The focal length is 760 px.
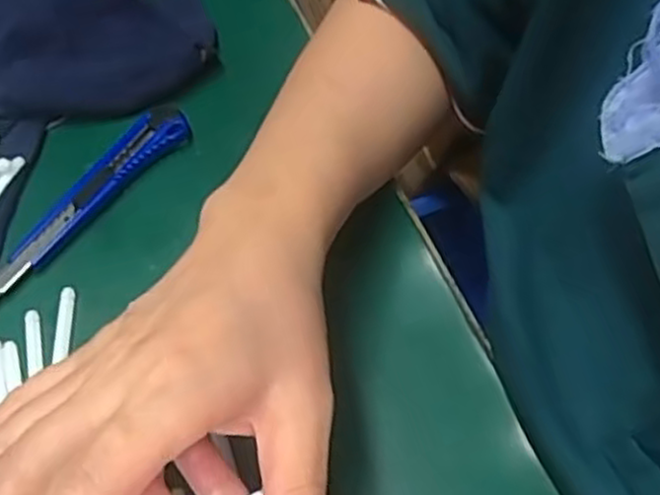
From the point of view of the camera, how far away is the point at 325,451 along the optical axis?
0.768ft

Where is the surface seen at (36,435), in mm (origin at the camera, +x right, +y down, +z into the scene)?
(-84, 54, 216)

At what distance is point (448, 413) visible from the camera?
313mm

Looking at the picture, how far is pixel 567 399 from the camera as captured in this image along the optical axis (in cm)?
26.6

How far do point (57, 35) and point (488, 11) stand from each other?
9.40 inches

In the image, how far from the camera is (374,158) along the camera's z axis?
0.326 meters

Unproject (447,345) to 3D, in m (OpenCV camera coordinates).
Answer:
(0.050, 0.042, 0.324)

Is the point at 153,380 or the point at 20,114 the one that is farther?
the point at 20,114

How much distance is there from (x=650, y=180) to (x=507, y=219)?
9.1 centimetres

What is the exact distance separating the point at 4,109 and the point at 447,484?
283 millimetres

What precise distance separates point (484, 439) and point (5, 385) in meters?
0.202

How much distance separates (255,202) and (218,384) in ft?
0.262

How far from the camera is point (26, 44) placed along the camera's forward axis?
39.1 cm

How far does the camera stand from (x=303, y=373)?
0.786 ft

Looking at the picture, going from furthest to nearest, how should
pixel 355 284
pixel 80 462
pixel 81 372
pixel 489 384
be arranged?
pixel 355 284 > pixel 489 384 > pixel 81 372 > pixel 80 462

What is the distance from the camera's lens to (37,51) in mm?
390

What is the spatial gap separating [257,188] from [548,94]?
0.107 metres

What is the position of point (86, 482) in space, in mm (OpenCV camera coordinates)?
(-63, 61, 196)

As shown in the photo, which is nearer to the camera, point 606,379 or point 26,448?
point 26,448

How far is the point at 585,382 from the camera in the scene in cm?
26.1

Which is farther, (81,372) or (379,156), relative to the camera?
(379,156)

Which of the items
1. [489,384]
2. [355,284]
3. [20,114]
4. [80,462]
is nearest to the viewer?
[80,462]

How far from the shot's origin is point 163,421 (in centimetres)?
21.0
